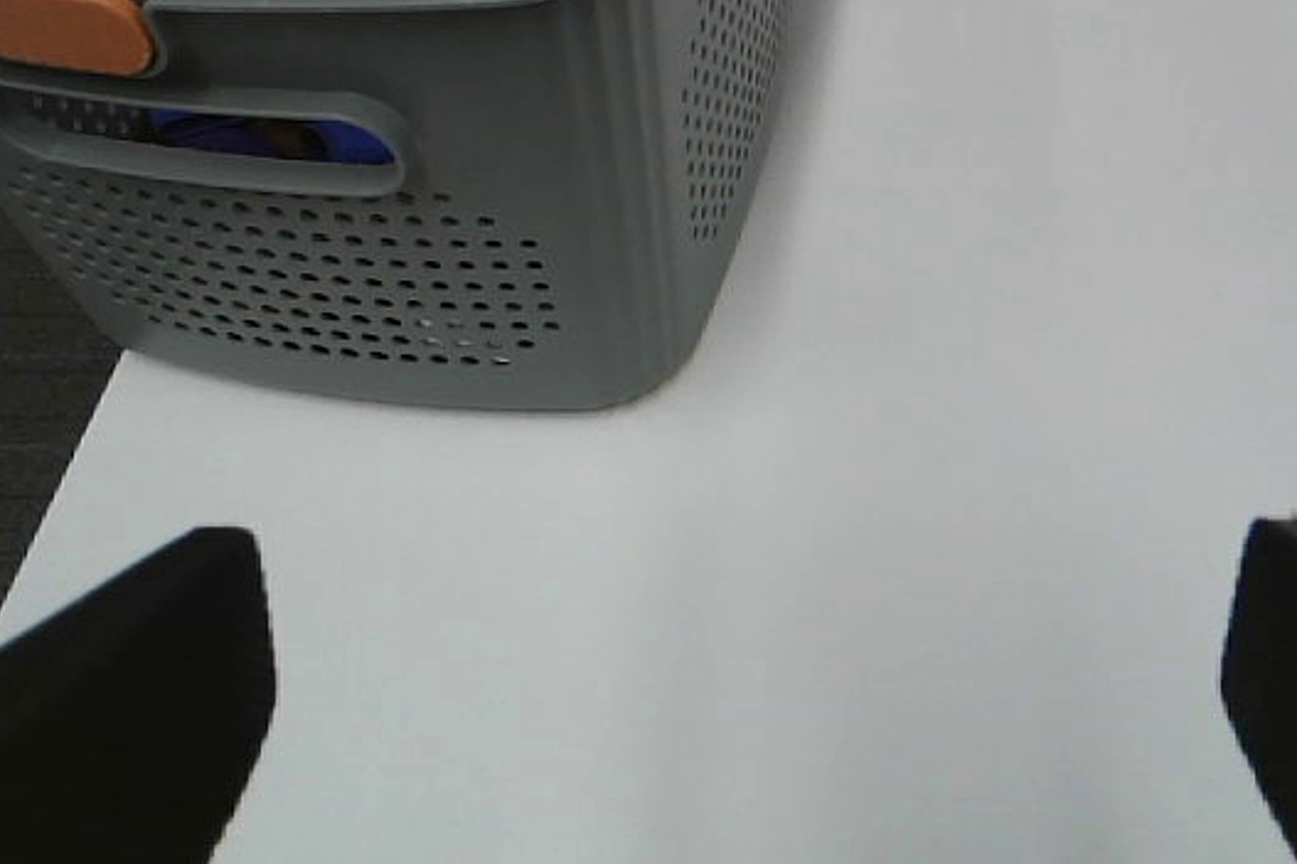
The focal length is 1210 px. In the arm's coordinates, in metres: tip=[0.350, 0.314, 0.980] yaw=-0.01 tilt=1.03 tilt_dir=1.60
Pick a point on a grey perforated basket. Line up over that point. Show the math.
Grey perforated basket: at (586, 124)
Spot straight below the gripper: below the image
Gap right in the image: about -0.048 m
Gap up in the image: about 0.190 m
Image right, in the arm's axes = (cos(yaw), sin(yaw)) = (cos(-0.01), sin(-0.01)) = (1.000, -0.010)
Image up, in the arm's axes = (-sin(yaw), cos(yaw)) = (0.010, 1.000)
Move = gap right * image right + gap up * image up = -0.048 * (1.000, -0.010) + 0.190 * (0.010, 1.000) = (-0.046, 0.190) m
Goal = tip + move = (0.350, 0.314) + (-0.046, 0.190) = (0.304, 0.504) m
Length of the move = sqrt((-0.046)^2 + 0.190^2) = 0.195 m
Already lined up (within 0.02 m)? 0.195 >= 0.02, so no
